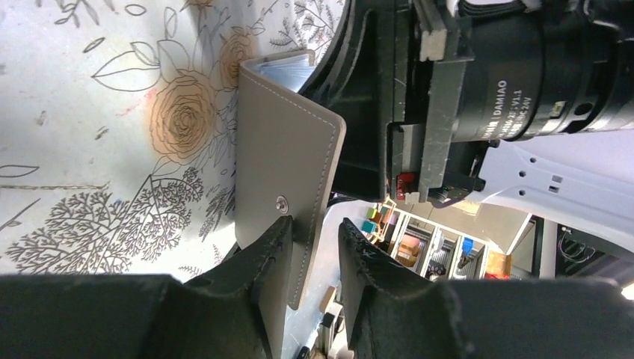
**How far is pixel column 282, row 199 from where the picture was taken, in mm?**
That's 156 mm.

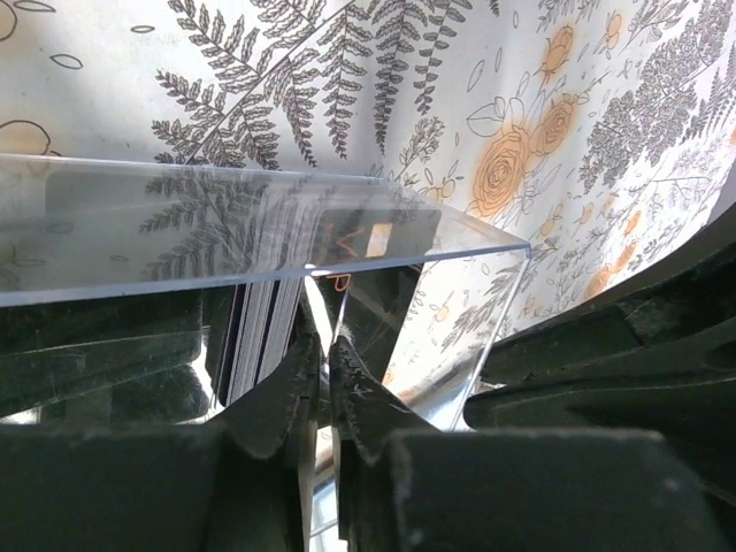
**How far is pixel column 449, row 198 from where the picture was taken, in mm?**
That's 220 mm.

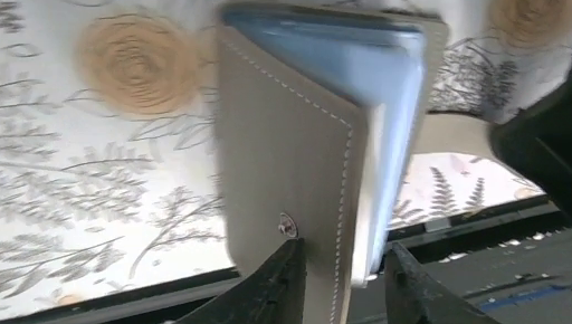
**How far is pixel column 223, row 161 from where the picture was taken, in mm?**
That's 201 mm.

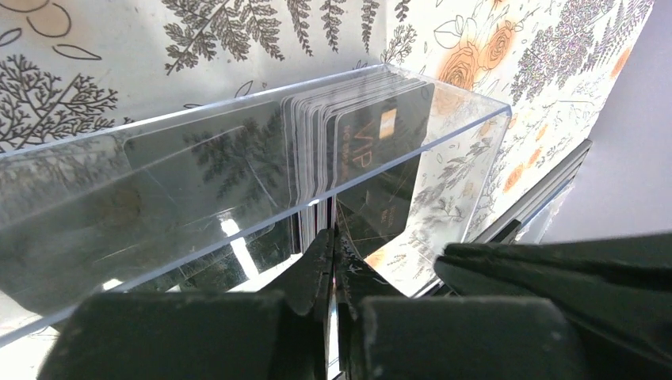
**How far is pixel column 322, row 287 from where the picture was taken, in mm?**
That's 83 mm.

